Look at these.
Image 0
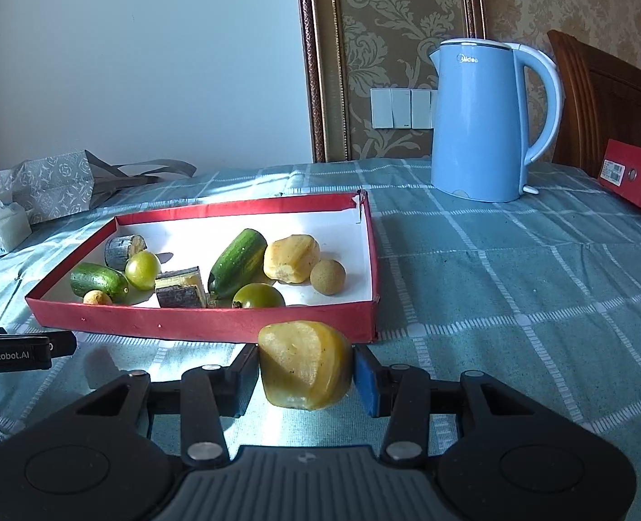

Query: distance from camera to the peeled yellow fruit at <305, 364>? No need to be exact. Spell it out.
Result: twelve centimetres
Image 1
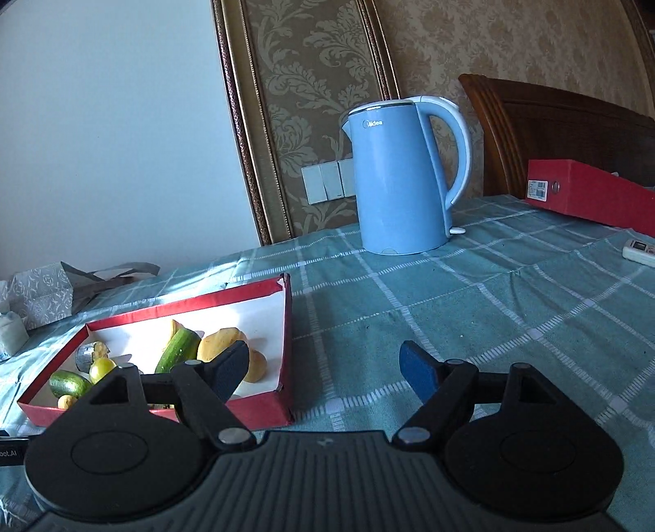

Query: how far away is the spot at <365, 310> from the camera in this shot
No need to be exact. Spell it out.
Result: thirty-two centimetres
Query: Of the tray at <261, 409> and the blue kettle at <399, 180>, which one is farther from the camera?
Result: the blue kettle
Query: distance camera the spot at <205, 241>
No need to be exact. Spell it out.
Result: seventy-five centimetres
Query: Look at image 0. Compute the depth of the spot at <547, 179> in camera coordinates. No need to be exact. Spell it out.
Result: fifty-three centimetres
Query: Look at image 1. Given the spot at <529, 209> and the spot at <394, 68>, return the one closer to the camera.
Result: the spot at <529, 209>
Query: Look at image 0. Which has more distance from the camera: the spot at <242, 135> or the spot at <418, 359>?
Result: the spot at <242, 135>
